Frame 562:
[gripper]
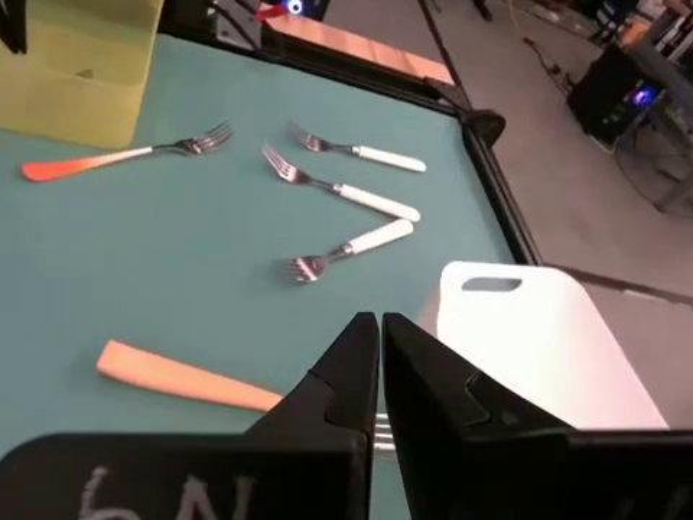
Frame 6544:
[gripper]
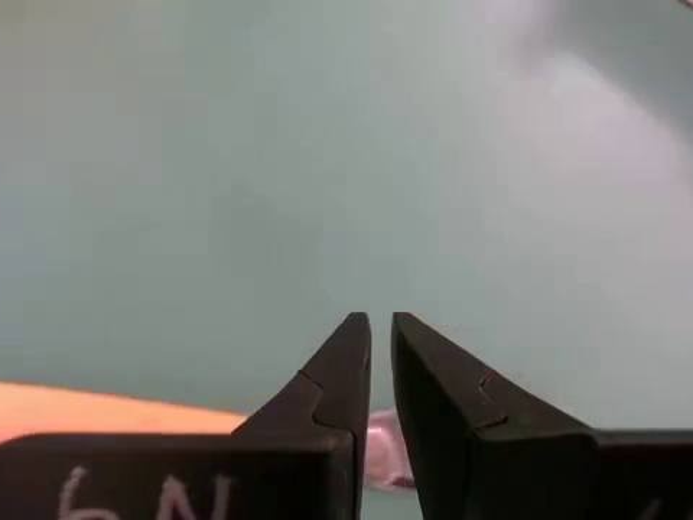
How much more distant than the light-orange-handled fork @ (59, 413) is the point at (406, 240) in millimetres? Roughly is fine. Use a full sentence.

The point at (406, 240) sits deeper in the scene than the light-orange-handled fork @ (59, 413), by 39 mm.

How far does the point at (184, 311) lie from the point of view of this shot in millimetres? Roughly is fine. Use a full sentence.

The range from the camera to the point at (184, 311) is 175 mm.

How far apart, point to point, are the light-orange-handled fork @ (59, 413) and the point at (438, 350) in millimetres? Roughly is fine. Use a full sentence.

The direct distance between the light-orange-handled fork @ (59, 413) and the point at (438, 350) works out to 130 mm.

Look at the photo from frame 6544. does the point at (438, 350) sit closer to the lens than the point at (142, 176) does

Yep.

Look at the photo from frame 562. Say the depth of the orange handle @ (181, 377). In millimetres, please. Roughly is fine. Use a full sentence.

The orange handle @ (181, 377) has a depth from the camera of 282 mm.

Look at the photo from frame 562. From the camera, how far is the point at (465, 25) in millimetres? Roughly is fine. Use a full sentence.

From the lens, the point at (465, 25) is about 3707 mm away.

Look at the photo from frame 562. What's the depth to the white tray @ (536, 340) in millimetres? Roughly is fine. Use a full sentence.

From where the picture was taken, the white tray @ (536, 340) is about 394 mm away.

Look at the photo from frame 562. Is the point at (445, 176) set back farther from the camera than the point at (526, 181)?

Nope.

